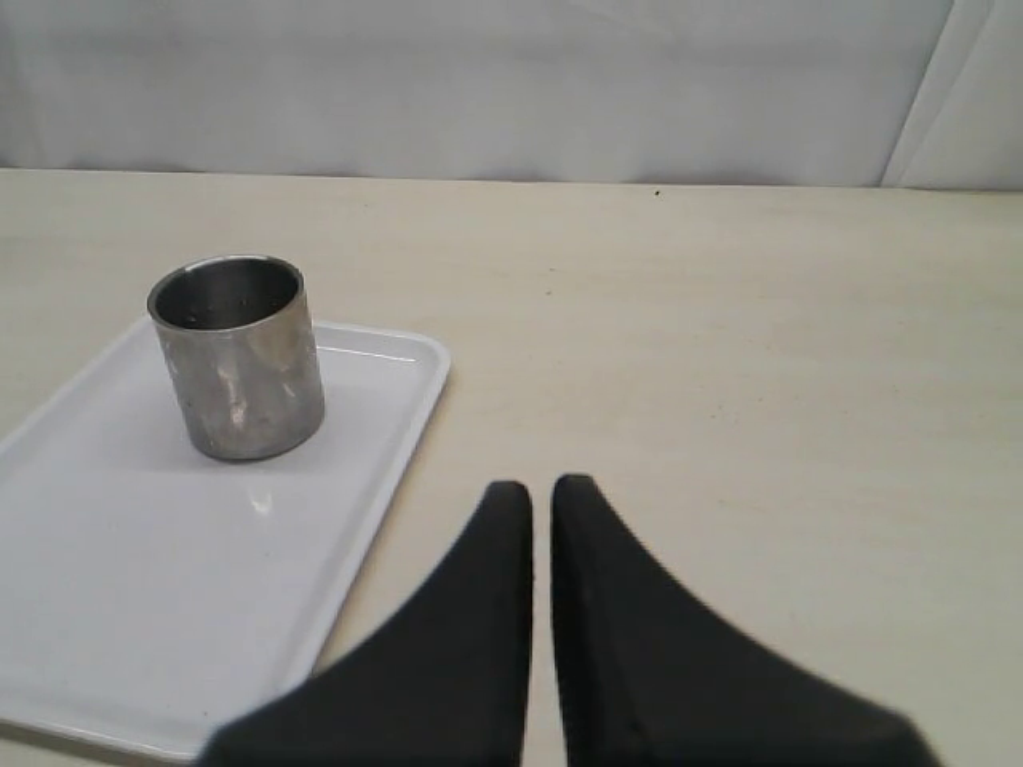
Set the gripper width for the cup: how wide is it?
69 mm.

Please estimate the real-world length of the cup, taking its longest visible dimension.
107 mm.

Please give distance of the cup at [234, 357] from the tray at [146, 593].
106 mm.

